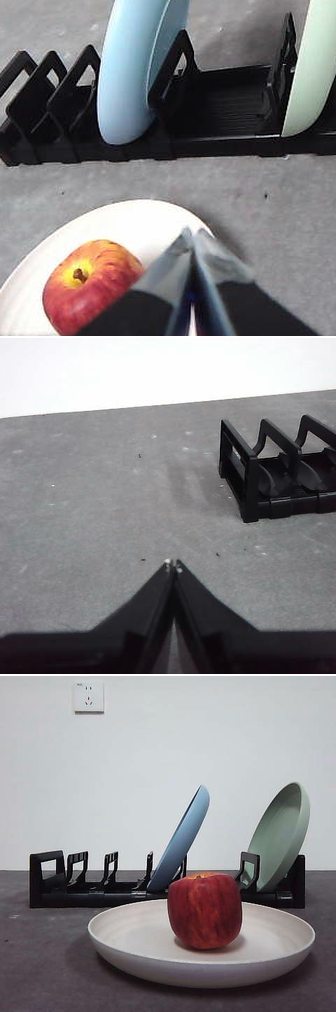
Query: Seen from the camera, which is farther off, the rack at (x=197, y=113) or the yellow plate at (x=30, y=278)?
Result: the rack
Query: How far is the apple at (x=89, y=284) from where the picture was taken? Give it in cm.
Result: 32.0 cm
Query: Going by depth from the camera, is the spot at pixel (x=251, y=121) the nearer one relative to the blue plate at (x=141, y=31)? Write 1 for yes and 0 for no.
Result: 0
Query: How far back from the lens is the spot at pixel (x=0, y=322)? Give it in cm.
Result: 39.9 cm
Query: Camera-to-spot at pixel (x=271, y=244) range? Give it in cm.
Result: 36.9 cm
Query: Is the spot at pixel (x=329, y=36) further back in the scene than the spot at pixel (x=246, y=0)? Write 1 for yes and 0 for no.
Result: 0
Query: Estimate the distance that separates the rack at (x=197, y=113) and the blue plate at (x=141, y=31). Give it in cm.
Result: 15.4 cm
